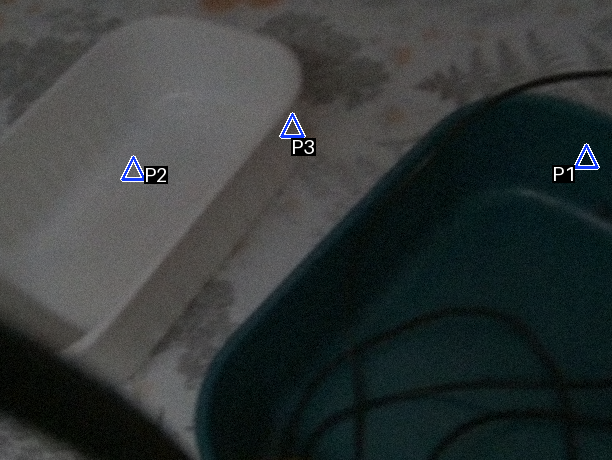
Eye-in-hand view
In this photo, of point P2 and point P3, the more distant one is point P2.
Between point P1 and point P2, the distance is 28.5 cm.
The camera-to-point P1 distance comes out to 32.7 cm.
